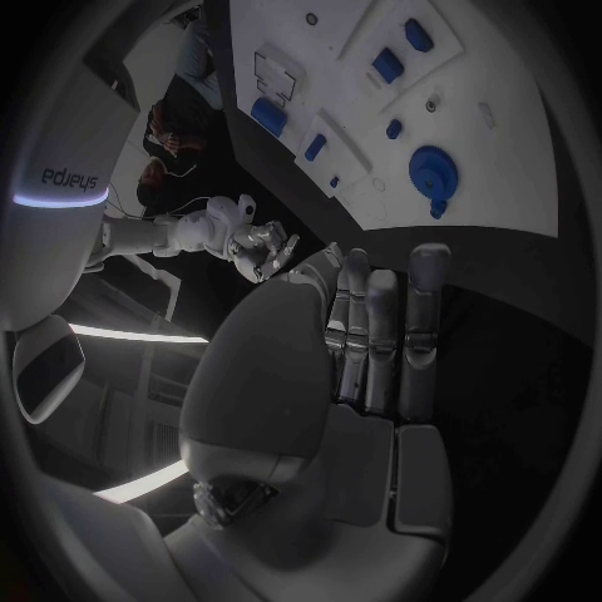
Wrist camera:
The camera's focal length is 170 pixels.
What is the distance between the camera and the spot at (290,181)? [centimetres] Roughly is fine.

approx. 47cm

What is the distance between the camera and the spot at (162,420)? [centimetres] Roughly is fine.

approx. 175cm

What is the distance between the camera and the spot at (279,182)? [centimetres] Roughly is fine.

approx. 53cm

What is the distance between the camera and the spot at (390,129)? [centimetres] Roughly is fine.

approx. 13cm

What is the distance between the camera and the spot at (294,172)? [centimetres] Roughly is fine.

approx. 41cm

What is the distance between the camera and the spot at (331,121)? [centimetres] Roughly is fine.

approx. 19cm

